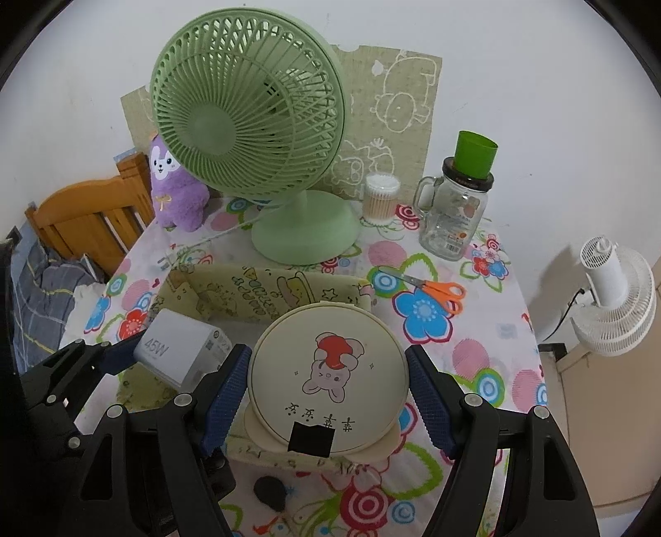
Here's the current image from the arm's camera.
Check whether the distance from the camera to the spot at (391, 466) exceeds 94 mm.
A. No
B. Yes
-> B
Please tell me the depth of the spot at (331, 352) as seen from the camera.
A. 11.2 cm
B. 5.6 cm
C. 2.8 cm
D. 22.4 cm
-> A
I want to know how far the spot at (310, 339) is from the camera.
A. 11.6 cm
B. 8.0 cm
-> A
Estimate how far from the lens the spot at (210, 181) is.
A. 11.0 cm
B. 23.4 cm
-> B
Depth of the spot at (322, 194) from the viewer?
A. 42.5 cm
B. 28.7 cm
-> A
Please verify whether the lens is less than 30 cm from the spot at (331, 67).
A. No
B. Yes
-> B
